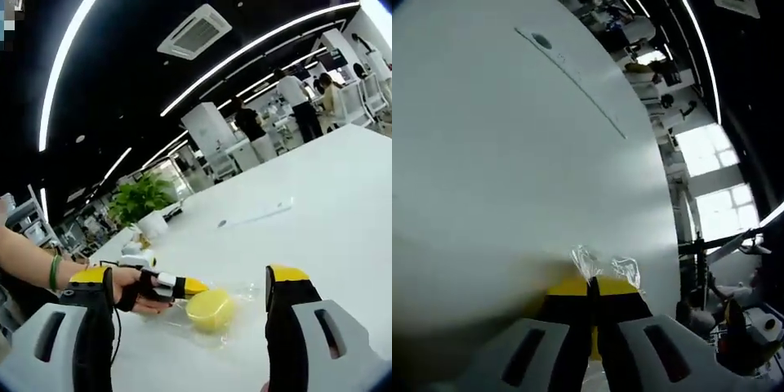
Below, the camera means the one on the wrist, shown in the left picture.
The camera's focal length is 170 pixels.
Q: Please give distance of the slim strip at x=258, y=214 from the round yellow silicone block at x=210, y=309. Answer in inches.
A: Around 13.5 inches.
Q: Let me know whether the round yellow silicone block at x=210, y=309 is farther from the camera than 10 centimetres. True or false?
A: true
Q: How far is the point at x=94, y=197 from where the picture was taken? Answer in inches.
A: Depth: 210.6 inches.
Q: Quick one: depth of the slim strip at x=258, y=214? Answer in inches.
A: That's 19.6 inches.
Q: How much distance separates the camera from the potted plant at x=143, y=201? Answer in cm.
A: The potted plant at x=143, y=201 sits about 83.2 centimetres away.
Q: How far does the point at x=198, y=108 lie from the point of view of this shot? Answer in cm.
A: Depth: 503.1 centimetres.
